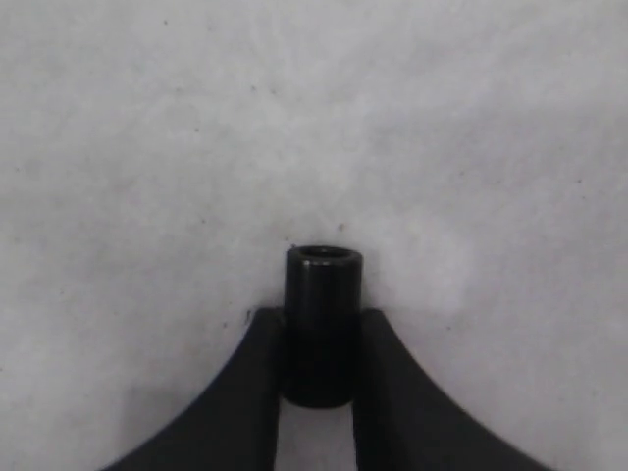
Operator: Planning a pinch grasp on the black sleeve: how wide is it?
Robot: 17 mm
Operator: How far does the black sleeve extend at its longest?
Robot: 37 mm
